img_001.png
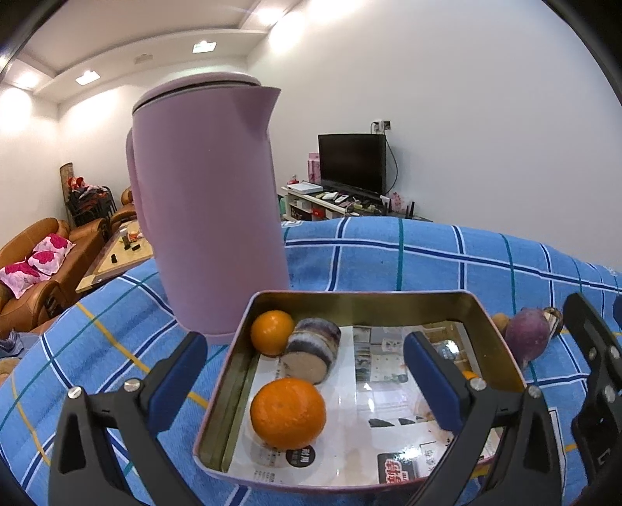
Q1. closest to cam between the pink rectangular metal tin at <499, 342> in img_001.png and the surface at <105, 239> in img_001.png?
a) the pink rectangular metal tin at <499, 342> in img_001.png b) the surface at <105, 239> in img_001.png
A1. a

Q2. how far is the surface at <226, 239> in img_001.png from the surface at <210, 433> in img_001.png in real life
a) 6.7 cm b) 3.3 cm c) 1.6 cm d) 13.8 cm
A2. d

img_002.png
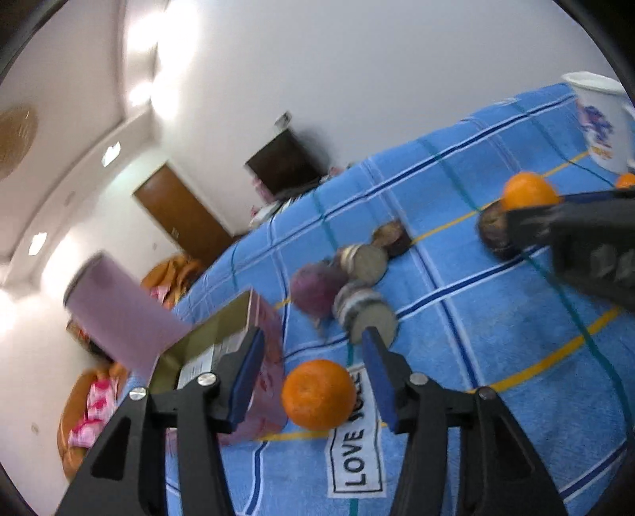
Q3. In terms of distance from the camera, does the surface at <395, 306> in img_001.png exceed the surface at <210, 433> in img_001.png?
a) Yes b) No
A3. a

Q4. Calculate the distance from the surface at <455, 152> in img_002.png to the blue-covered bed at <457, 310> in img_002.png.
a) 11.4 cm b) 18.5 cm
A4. b

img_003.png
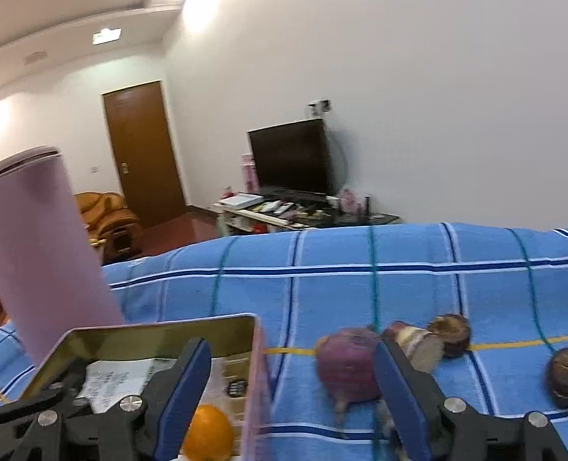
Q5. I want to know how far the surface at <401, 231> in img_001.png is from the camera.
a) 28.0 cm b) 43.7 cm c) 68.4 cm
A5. a

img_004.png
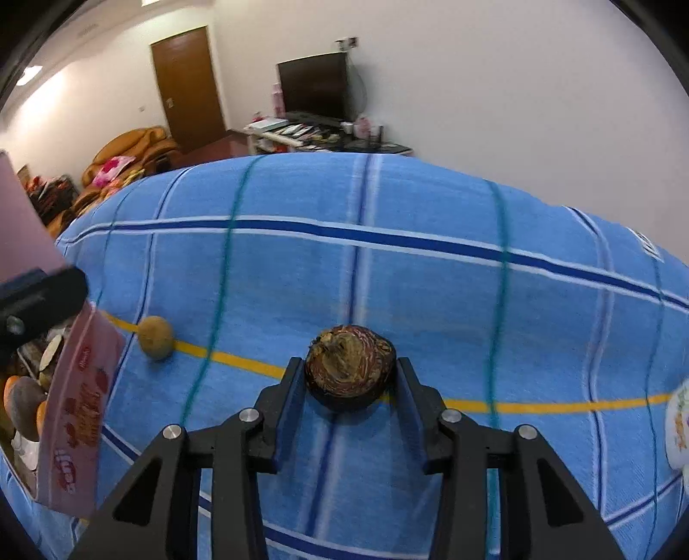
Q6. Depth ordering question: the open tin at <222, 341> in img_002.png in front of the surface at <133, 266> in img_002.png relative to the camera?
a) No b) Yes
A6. b

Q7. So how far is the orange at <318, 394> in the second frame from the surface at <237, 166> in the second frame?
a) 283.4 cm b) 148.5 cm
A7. a

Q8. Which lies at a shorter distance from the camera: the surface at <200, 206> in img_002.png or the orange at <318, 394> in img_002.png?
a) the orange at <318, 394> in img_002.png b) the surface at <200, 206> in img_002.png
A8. a

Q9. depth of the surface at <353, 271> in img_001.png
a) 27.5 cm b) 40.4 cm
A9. a

